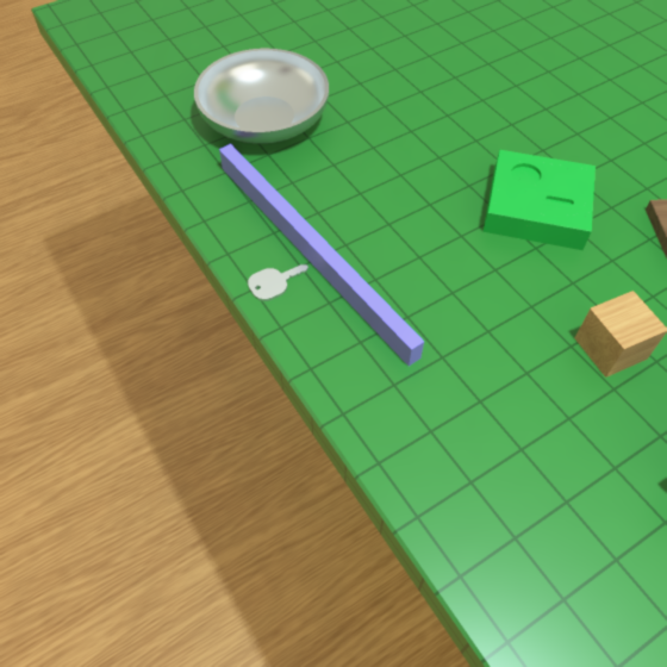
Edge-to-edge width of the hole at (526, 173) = 23 mm
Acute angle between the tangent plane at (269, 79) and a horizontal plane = 32 degrees
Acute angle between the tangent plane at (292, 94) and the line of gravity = 66 degrees
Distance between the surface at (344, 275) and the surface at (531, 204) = 152 mm
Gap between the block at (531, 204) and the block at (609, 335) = 64 mm
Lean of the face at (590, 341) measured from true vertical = 0 degrees
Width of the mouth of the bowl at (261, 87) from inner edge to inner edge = 104 mm
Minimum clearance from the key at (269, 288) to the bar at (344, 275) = 5 mm
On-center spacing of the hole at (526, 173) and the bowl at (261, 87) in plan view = 224 mm
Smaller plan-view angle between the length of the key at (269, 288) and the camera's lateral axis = 30 degrees
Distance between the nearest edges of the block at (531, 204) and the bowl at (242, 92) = 144 mm
